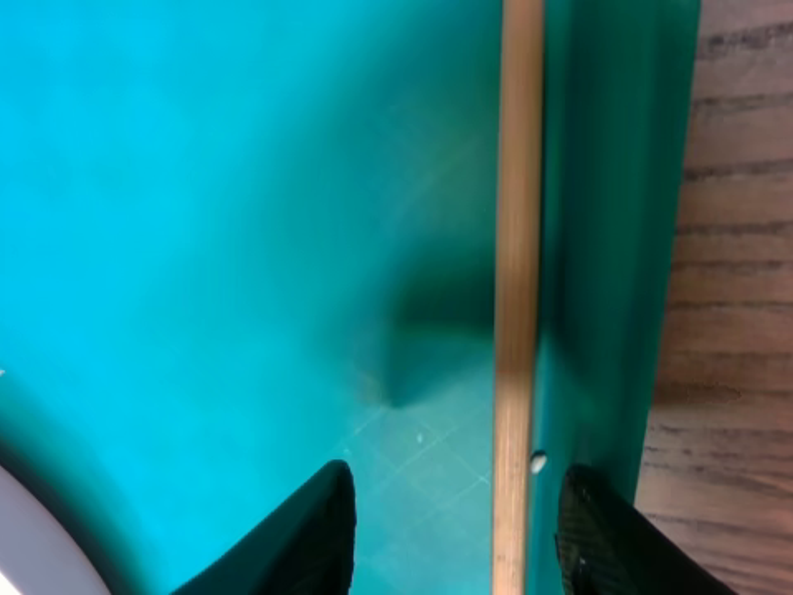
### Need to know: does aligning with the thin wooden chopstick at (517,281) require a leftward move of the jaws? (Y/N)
N

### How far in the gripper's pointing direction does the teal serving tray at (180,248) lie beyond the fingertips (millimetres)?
Approximately 28 mm.

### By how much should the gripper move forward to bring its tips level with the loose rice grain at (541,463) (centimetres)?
Something like 1.1 cm.

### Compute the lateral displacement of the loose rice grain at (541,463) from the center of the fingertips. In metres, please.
I'd say 0.017 m right.

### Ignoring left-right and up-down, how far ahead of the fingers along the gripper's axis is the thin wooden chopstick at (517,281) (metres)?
0.011 m ahead.

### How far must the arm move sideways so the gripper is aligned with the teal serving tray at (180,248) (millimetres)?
Roughly 54 mm left for the teal serving tray at (180,248).

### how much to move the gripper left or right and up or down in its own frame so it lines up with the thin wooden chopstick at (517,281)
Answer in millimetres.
The sideways and vertical offset from the gripper's axis to the thin wooden chopstick at (517,281) is 11 mm right and 36 mm up.

